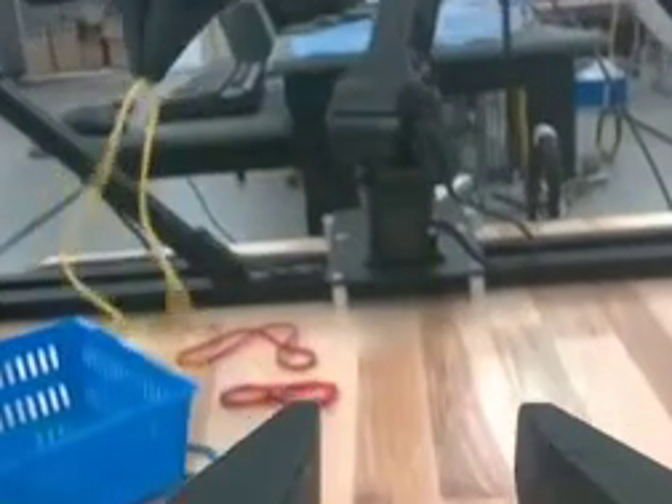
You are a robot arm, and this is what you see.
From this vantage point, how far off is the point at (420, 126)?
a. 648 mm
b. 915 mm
a.
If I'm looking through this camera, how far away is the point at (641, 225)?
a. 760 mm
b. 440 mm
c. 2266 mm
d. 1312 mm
a.
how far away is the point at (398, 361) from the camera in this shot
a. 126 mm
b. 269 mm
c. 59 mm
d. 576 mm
d.
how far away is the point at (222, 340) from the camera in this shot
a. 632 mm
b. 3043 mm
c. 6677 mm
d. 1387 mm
a.
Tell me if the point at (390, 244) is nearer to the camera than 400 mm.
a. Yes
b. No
b.
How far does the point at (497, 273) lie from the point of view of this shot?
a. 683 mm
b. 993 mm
a.
